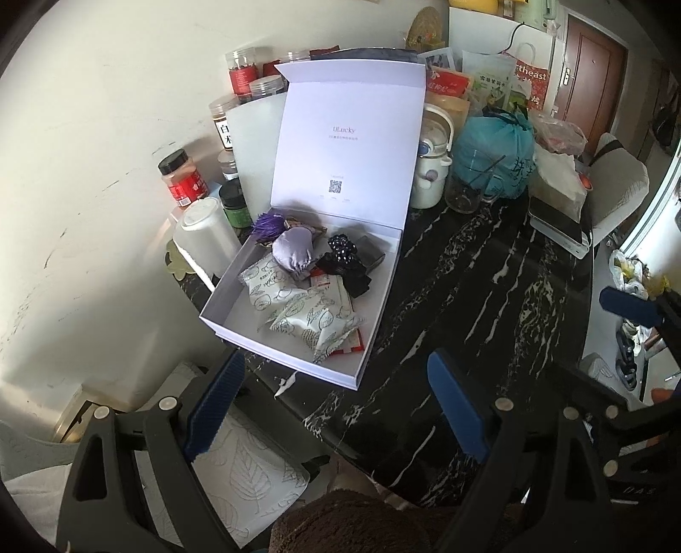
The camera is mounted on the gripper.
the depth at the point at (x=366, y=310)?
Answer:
39cm
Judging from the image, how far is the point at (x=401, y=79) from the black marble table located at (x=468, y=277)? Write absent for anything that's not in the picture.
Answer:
33cm
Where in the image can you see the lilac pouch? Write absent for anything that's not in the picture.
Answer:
(x=294, y=251)
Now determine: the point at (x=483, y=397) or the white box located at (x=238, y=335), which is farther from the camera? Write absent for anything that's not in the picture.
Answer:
the white box located at (x=238, y=335)
